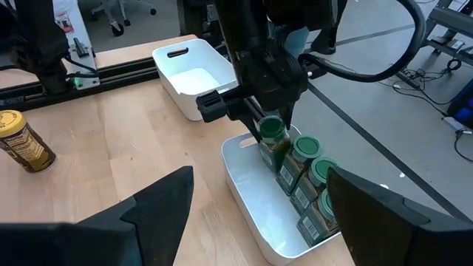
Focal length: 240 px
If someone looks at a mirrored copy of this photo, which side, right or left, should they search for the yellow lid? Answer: right
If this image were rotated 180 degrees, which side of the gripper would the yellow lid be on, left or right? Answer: right
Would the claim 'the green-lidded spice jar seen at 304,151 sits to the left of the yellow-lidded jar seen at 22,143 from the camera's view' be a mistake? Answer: yes
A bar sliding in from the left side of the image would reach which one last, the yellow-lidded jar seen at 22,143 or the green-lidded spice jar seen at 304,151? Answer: the green-lidded spice jar
